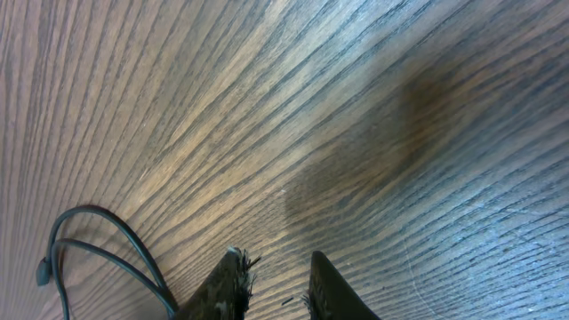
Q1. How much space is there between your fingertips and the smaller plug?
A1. Approx. 0.271 m

